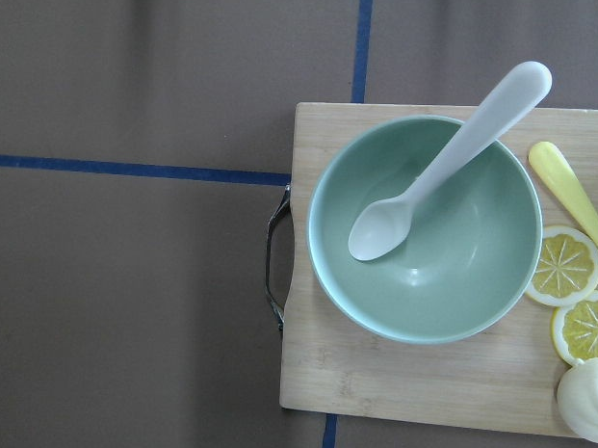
Find the depth of the surface at <569, 177>. I need it in m. Approximately 0.320 m.
How far off is the surface at <430, 93> from whoever took this picture? I need it in m. Approximately 0.346 m.
Give me the direct distance from the surface at <430, 93> to the surface at <63, 191>. I need it in m. Approximately 0.316 m.
Identify whichever of the surface at <63, 191> and the surface at <528, 127> lies farther from the camera. The surface at <63, 191>.
How far away does the surface at <267, 405> sit from the point where this was shot? I need it in m. Approximately 0.365 m.
From the camera, how far is the surface at <168, 138>? I need it in m. Approximately 0.372 m.
Looking at this photo, what's the depth of the surface at <264, 318>? I need it in m. Approximately 0.364 m.
